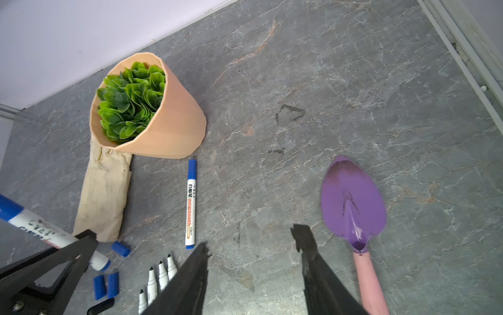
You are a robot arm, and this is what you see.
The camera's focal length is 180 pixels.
Query: In this gripper-camera view, which is closer to the fingertips: the purple trowel or the loose caps?
Result: The purple trowel.
Query: Considering only straight-line distance, is the plant pot at pixel (174, 122) more than 12 cm from the gripper's fingertips? Answer yes or no.
Result: Yes.
